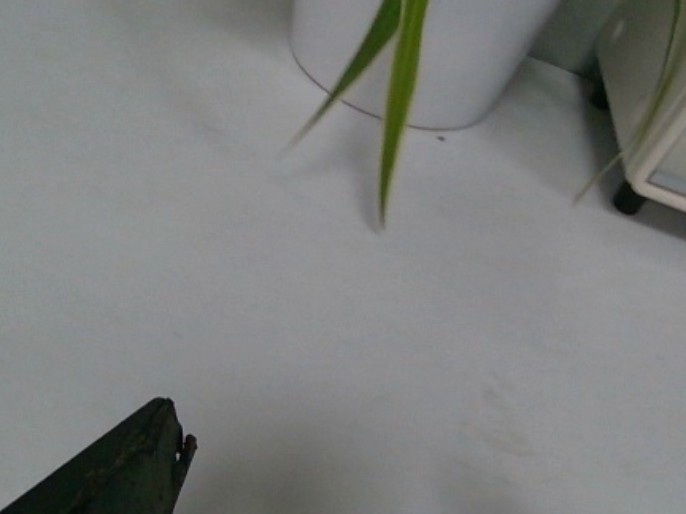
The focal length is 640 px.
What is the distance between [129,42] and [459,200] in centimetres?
20.5

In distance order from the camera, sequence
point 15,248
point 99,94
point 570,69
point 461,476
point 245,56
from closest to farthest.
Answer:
point 461,476 < point 15,248 < point 99,94 < point 245,56 < point 570,69

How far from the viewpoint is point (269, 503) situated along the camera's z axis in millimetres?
188

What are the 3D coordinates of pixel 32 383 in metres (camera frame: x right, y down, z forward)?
(-0.096, 0.039, 0.198)

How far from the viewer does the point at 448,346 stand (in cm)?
26.0

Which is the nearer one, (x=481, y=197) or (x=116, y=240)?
(x=116, y=240)

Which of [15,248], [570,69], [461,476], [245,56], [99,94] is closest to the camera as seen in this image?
[461,476]

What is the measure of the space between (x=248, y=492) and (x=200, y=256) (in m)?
0.104

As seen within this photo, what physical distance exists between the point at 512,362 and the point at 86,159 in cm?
20.4

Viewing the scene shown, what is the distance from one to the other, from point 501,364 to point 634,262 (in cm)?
13.6

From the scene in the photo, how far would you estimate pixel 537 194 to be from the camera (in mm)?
373

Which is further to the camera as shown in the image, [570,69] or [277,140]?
[570,69]

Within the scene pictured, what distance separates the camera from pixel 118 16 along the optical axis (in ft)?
1.273

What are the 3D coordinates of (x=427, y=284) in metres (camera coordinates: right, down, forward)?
(0.039, 0.013, 0.286)

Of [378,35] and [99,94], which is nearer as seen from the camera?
[378,35]

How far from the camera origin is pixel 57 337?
21.2cm

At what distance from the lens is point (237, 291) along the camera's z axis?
25.0 centimetres

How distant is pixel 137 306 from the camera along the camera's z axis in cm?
23.1

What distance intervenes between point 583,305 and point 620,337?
0.076ft

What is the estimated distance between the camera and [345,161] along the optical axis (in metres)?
0.341

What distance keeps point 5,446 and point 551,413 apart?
0.193 metres

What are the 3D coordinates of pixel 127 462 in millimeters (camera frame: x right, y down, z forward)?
(-27, 26, 80)

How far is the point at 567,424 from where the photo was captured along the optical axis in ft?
0.805
